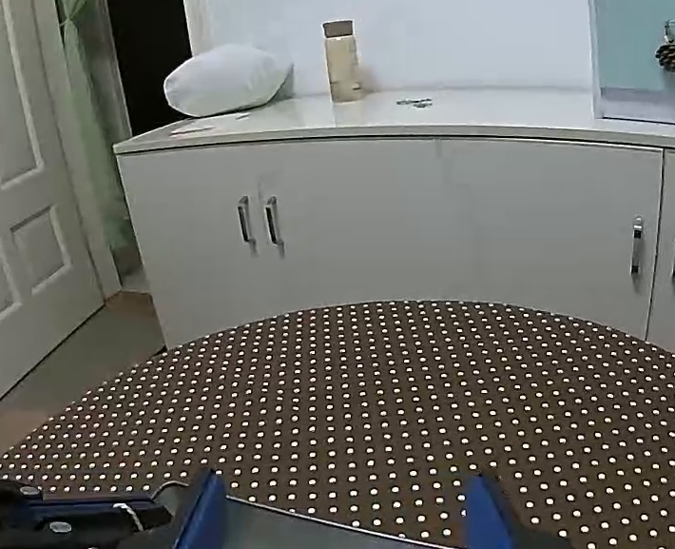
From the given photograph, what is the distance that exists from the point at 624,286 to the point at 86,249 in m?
2.054

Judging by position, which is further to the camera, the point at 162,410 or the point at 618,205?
the point at 618,205

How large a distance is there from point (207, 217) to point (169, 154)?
0.537 feet

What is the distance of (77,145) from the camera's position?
2.179m

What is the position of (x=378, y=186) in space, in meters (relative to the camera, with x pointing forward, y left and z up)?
(1.040, -0.073, 0.158)

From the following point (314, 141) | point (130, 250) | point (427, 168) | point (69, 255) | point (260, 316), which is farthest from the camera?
point (130, 250)

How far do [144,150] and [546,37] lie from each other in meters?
0.936

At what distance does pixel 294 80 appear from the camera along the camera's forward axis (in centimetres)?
155.6

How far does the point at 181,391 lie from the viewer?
1.413 ft

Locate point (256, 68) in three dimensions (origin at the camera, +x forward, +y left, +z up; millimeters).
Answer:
(1435, 206, 528)

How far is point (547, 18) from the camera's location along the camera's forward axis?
3.882 feet

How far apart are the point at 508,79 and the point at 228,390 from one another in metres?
1.129

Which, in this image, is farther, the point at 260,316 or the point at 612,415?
the point at 260,316

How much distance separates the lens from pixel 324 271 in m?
1.169

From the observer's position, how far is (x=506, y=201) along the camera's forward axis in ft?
3.091

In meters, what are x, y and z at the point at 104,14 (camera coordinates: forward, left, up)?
(2.257, 1.010, 1.158)

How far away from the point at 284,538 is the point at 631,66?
0.912 metres

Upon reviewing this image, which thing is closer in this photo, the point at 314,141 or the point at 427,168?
the point at 427,168

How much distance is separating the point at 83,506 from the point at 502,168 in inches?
34.32

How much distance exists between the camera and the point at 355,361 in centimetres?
44.0

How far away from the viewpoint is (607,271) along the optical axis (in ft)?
2.955

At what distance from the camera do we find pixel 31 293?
1969mm

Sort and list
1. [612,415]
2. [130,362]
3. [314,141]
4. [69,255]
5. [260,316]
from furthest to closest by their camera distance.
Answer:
1. [69,255]
2. [130,362]
3. [260,316]
4. [314,141]
5. [612,415]
